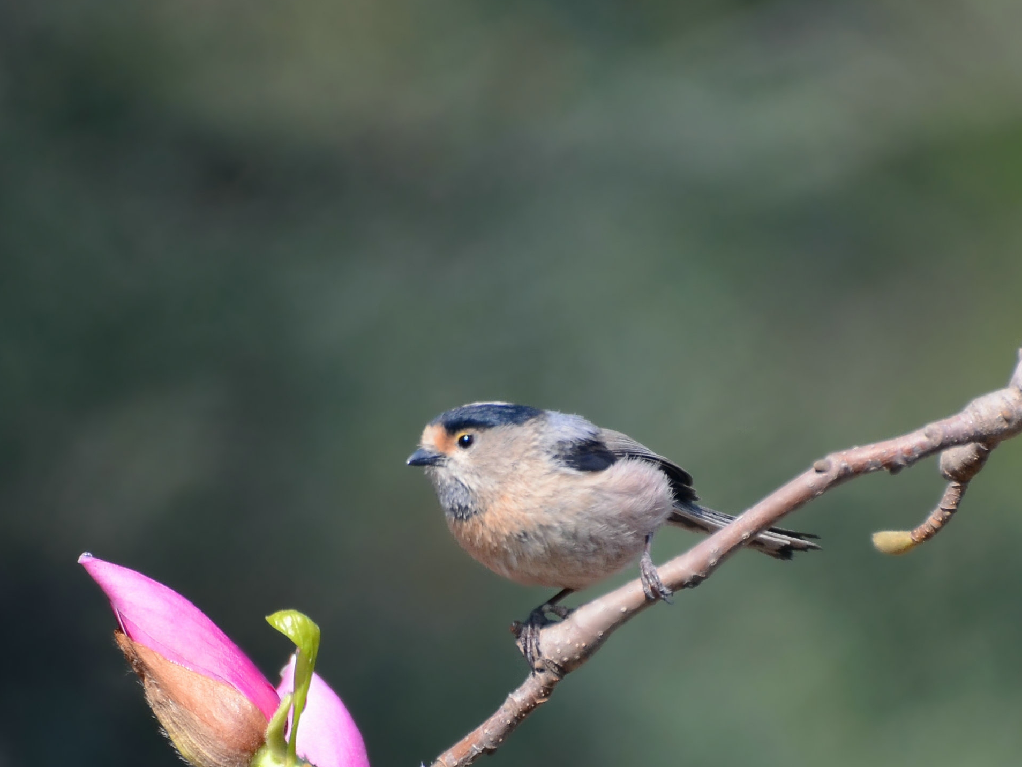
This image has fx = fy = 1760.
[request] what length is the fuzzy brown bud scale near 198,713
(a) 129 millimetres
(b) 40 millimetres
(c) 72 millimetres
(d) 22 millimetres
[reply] b
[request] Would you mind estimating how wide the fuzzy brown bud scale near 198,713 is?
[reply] 17 millimetres
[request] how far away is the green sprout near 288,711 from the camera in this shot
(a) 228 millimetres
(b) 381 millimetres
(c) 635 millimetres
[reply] b
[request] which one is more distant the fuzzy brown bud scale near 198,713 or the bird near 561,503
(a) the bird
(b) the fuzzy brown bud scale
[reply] a
